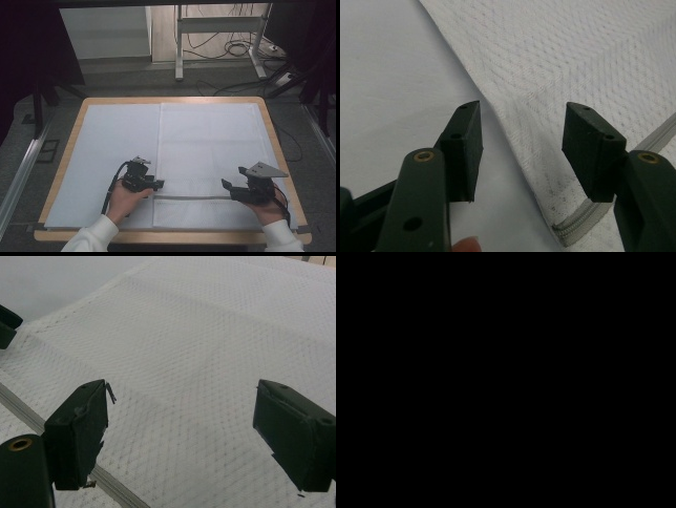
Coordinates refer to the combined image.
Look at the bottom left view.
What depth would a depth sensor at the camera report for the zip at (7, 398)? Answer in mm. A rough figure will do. About 205mm.
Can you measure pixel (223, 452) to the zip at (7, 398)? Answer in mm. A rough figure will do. About 198mm.
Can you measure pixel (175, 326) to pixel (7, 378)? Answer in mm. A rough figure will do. About 184mm.
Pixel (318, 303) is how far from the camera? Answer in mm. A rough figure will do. About 302mm.
